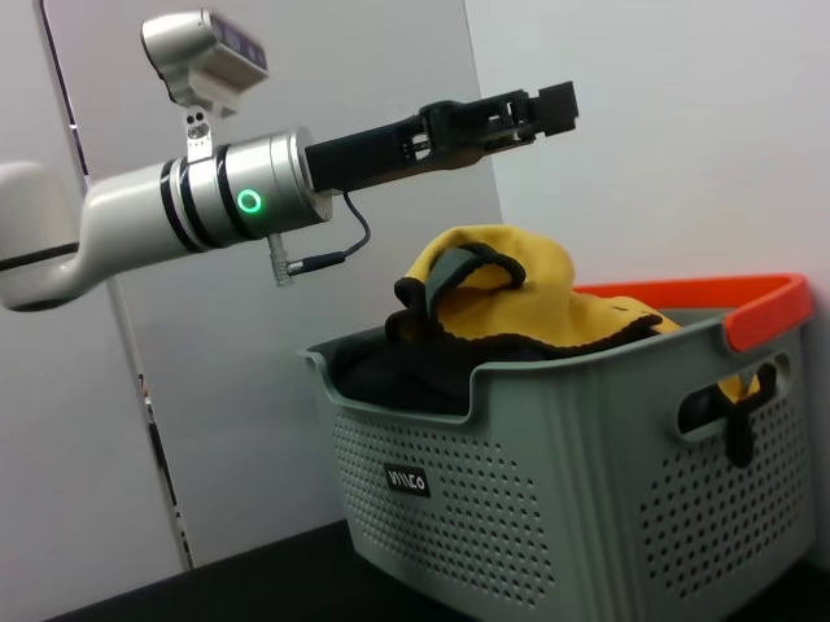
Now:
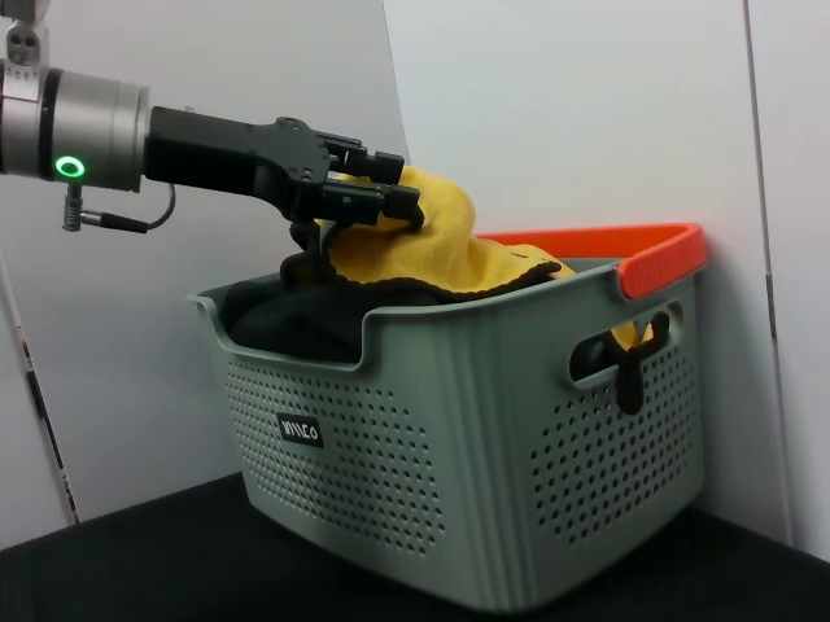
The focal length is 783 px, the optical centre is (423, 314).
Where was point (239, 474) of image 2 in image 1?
[344, 522]
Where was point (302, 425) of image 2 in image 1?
[409, 475]
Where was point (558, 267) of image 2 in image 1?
[659, 320]
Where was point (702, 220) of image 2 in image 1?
[802, 270]
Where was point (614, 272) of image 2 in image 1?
[719, 326]
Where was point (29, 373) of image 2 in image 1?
[150, 425]
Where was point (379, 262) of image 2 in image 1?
[483, 318]
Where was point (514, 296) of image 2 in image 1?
[620, 351]
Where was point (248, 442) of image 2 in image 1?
[354, 491]
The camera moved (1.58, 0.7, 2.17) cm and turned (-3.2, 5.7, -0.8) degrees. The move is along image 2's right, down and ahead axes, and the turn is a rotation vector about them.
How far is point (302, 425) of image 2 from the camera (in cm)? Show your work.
Match in image 1: (409, 475)
Lens distortion: small
Corrected for the turn = (409, 475) rotated by (3.2, -5.7, 0.8) degrees = (329, 430)
Shift in x = 329 - 302 = 27 px
Pixels from centre = 329 - 423 = -94 px
Depth = (focal length * move right - pixels from centre * move ahead) / shift = (783 * 1.58 - (-94) * 2.17) / 27 = (1237.14 - (-203.98)) / 27 = 1441.12 / 27 = 53.4 cm
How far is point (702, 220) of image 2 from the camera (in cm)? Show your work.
Match in image 1: (802, 270)
Lens distortion: small
Corrected for the turn = (802, 270) rotated by (3.2, -5.7, 0.8) degrees = (712, 233)
Shift in y = 233 - 220 = 13 px
Pixels from centre = 233 - 314 = -81 px
Depth = (focal length * move down - pixels from centre * move ahead) / shift = (783 * 0.7 - (-81) * 2.17) / 13 = (548.1 - (-175.77)) / 13 = 723.87 / 13 = 55.7 cm
